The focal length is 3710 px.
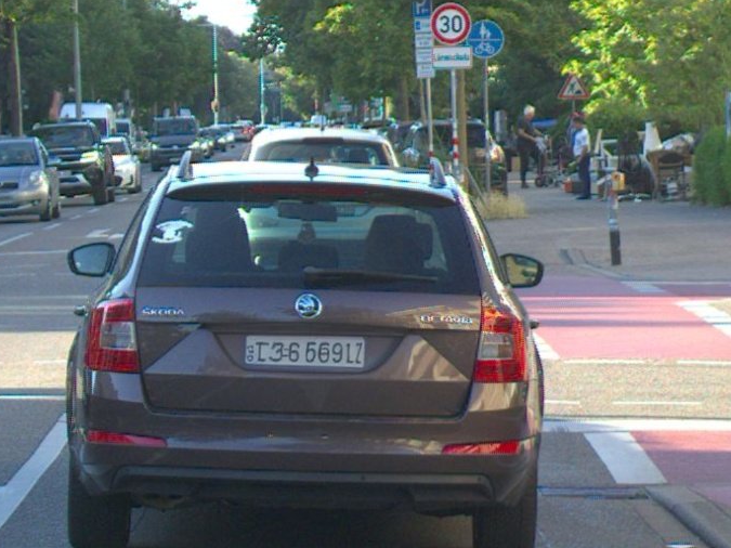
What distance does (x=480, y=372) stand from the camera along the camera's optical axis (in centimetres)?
1250

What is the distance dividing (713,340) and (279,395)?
544 inches

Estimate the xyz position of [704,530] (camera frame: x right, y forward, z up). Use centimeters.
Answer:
(143, 1563, -107)

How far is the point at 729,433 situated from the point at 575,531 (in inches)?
172

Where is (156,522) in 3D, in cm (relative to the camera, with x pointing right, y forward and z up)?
(-74, 1318, -88)

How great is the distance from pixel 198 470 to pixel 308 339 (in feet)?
1.87

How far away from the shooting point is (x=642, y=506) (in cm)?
1641

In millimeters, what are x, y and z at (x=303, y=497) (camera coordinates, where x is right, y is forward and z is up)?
(-207, 12367, -738)

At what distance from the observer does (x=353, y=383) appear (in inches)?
491

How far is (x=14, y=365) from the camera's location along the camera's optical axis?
23.9 meters

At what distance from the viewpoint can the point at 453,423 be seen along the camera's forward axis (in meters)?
12.5

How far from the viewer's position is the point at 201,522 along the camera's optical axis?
41.9 ft

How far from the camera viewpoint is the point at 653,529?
50.8ft

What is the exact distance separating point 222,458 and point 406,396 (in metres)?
0.65

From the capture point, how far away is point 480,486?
490 inches

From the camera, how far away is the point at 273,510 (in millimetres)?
12526
